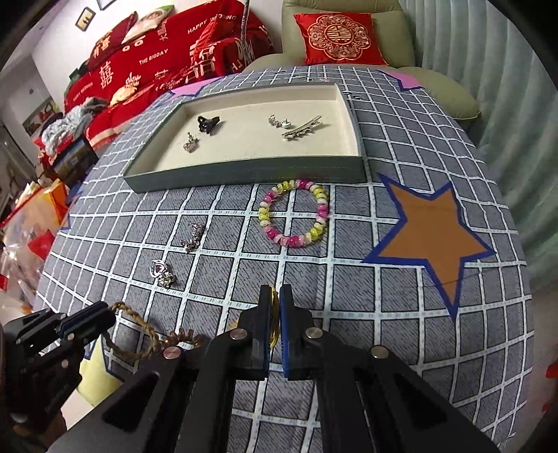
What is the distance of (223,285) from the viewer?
0.564ft

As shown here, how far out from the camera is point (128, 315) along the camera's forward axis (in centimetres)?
16.9

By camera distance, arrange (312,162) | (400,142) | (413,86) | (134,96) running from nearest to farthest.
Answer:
(312,162) → (400,142) → (413,86) → (134,96)

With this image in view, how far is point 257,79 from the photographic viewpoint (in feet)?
1.34

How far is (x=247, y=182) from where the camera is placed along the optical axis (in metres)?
0.22

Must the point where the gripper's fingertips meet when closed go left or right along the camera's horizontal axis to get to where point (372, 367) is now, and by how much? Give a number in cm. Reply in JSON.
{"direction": "right", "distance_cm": 3.3}

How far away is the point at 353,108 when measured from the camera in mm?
281

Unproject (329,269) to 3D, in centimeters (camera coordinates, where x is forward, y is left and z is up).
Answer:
(16.3, -4.4, -2.5)

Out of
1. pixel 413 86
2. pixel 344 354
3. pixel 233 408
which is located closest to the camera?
pixel 344 354

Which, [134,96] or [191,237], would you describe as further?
[134,96]

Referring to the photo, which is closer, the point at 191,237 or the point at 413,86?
the point at 191,237

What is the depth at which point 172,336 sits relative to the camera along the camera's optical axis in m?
0.15

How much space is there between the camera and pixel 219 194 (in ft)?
0.73

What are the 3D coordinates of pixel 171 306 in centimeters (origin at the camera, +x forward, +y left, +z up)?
(16.8, 8.9, -6.0)

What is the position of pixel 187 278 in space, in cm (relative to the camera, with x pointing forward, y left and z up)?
(18.0, 7.7, -3.6)

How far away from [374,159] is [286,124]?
12.3 centimetres

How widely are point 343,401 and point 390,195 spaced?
0.19m

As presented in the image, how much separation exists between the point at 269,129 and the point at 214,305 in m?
0.23

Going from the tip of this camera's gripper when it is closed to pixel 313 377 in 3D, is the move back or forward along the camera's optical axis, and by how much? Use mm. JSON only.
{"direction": "back", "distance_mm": 62}

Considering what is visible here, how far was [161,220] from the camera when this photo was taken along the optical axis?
8.69 inches

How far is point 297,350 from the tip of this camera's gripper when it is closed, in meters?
0.06

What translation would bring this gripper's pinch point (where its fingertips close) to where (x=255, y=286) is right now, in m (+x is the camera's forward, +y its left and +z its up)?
(0.039, 0.015, -0.002)

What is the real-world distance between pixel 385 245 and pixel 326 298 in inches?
2.74

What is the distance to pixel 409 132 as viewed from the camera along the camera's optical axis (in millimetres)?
241

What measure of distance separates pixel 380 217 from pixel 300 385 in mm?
156

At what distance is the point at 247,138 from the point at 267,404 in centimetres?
29.2
